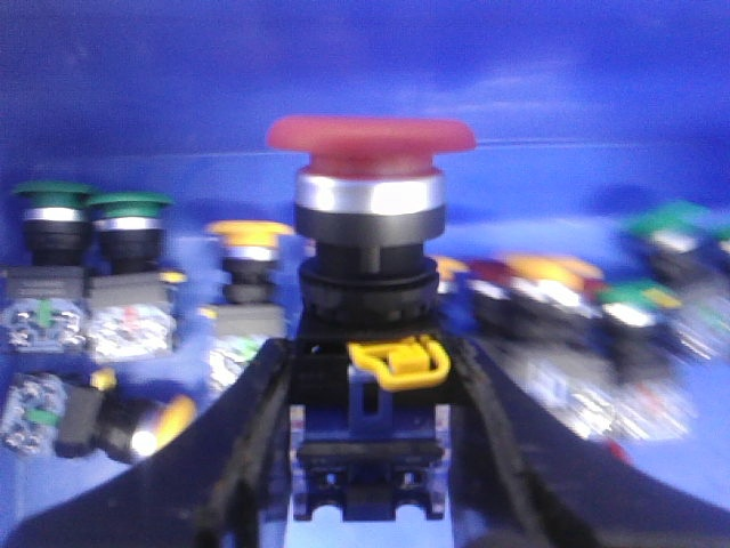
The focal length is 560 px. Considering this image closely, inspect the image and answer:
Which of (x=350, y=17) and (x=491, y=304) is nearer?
(x=350, y=17)

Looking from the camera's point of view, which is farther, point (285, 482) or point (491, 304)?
point (491, 304)

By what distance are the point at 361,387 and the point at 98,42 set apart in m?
0.137

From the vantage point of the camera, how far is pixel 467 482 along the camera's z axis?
0.102m

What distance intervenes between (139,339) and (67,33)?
0.416ft

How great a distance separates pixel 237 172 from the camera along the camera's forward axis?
277 mm

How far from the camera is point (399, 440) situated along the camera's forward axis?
0.337 ft

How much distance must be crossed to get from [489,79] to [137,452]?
0.680ft

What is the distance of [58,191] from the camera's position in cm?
24.0

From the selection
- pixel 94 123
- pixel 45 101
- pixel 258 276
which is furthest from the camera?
pixel 258 276

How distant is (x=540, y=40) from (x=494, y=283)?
116mm

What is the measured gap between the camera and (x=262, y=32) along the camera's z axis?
0.555 ft

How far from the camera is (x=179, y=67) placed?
0.620 ft

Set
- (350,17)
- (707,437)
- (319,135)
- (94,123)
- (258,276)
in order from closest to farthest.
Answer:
(319,135) → (350,17) → (94,123) → (258,276) → (707,437)

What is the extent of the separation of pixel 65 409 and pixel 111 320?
0.040m

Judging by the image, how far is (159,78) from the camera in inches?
7.69

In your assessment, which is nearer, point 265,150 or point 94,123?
point 94,123

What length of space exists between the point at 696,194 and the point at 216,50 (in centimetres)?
25.8

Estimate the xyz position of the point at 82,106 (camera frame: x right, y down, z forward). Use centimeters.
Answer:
(-10.6, -5.4, 21.3)

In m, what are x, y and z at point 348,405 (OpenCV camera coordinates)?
(-0.003, 0.028, 0.103)

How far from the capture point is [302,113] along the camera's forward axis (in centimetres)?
23.2

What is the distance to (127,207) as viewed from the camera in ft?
0.801

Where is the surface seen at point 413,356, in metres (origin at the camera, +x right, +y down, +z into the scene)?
(0.008, 0.019, 0.100)
